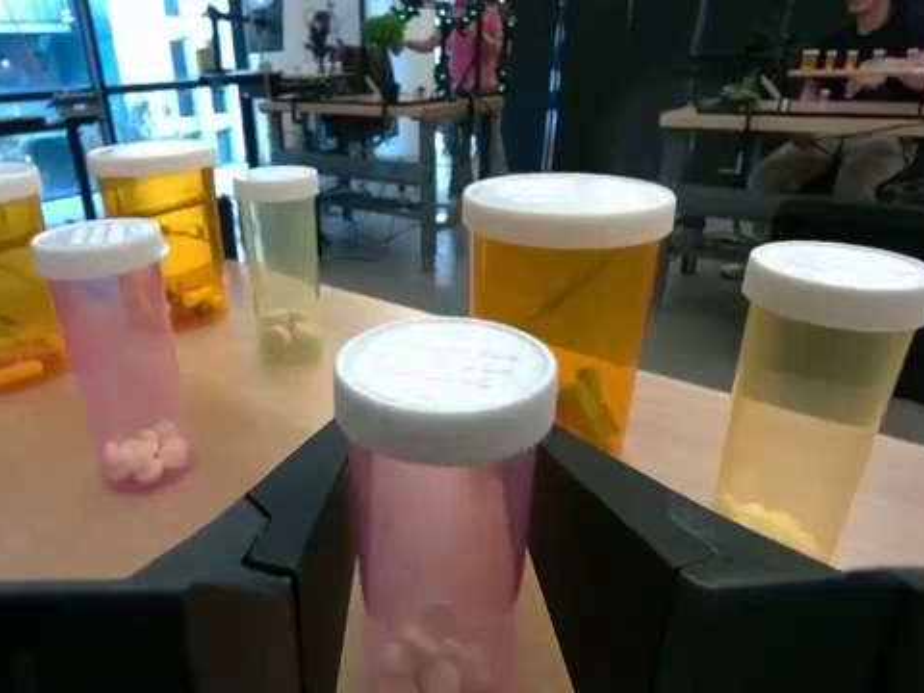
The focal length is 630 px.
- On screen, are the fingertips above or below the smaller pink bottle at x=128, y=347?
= below
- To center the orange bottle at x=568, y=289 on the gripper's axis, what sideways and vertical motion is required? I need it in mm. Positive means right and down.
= (26, -21)
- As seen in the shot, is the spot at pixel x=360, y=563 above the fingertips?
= no
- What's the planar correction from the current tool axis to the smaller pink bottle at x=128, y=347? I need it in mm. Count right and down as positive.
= (-69, -6)
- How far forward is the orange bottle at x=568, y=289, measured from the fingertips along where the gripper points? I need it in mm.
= 28
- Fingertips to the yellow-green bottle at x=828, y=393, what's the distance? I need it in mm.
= 64
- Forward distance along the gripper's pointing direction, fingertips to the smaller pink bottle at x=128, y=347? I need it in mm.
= 35
